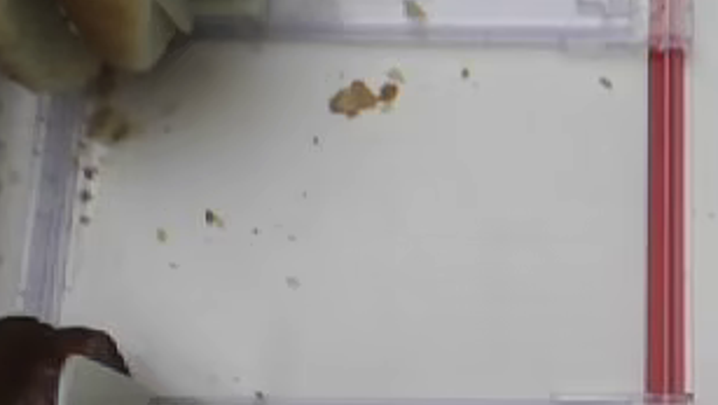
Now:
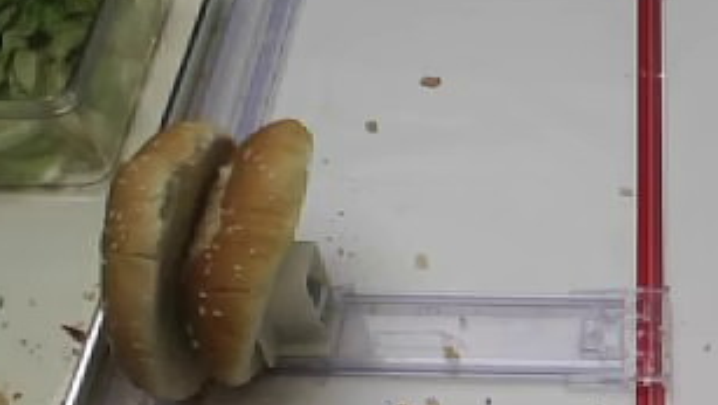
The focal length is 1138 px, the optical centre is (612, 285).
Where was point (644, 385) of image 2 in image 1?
[659, 50]
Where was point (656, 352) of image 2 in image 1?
[673, 5]
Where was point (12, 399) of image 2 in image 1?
out of view
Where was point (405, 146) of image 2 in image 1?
out of view
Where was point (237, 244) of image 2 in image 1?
out of view
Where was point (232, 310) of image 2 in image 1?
out of view
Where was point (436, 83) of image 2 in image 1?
out of view
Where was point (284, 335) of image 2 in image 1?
out of view
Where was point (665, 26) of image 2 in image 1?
out of view
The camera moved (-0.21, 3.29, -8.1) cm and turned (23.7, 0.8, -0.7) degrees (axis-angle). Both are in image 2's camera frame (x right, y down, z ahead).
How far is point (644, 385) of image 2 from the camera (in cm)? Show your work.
Match in image 1: (659, 50)
Lens distortion: small
With the camera's turn undone = (659, 50) rotated by (-23.7, -0.8, 0.7) degrees = (643, 528)
Disparity in y = 528 - 385 = 143 px
Pixels from centre = 528 - 285 = 243 px
Depth = (focal length · move down - pixels from centre · move ahead) / disparity = (1138 · 3.29 - 243 · (-8.1)) / 143 = (3744.02 - (-1968.3)) / 143 = 5712.32 / 143 = 39.9 cm
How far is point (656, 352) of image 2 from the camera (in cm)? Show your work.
Match in image 1: (673, 5)
Lens distortion: small
With the camera's turn undone = (673, 5) rotated by (-23.7, -0.8, 0.7) degrees = (657, 484)
Disparity in y = 484 - 352 = 132 px
Pixels from centre = 484 - 285 = 199 px
Depth = (focal length · move down - pixels from centre · move ahead) / disparity = (1138 · 3.29 - 199 · (-8.1)) / 132 = (3744.02 - (-1611.9)) / 132 = 5355.92 / 132 = 40.6 cm
